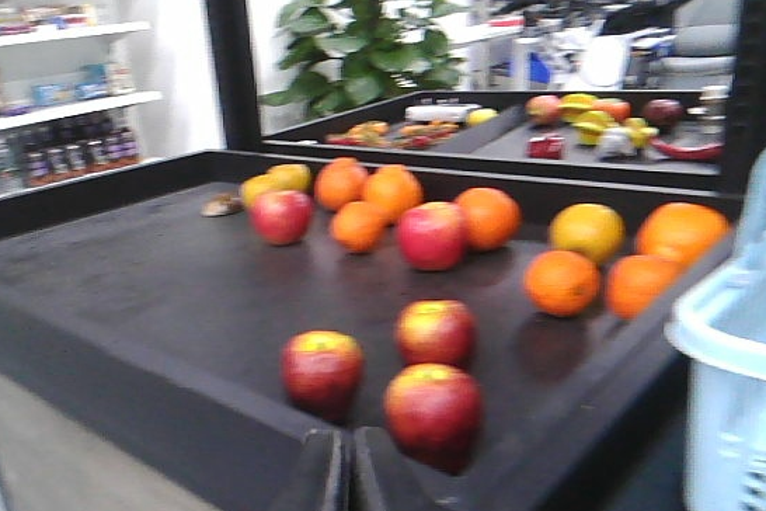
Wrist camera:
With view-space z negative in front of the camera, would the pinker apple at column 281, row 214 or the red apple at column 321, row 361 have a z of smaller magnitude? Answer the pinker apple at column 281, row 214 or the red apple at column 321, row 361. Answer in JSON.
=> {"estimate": "the red apple"}
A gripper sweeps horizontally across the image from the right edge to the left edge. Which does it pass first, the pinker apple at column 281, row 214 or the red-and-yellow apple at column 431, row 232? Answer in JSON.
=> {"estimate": "the red-and-yellow apple"}
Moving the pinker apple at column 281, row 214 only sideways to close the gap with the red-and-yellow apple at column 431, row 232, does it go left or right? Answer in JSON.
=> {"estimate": "right"}
